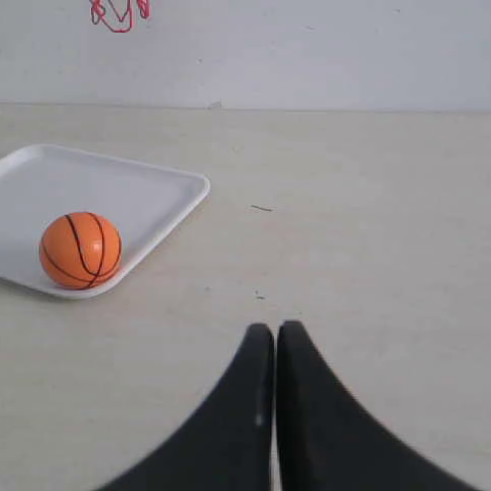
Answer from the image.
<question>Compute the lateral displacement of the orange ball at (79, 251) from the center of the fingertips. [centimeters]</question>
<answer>14.0 to the left</answer>
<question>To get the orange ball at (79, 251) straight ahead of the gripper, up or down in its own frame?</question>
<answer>down</answer>
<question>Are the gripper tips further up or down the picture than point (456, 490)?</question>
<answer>up</answer>
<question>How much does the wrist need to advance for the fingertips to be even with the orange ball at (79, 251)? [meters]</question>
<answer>0.239</answer>
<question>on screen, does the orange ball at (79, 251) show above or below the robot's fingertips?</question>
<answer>above</answer>
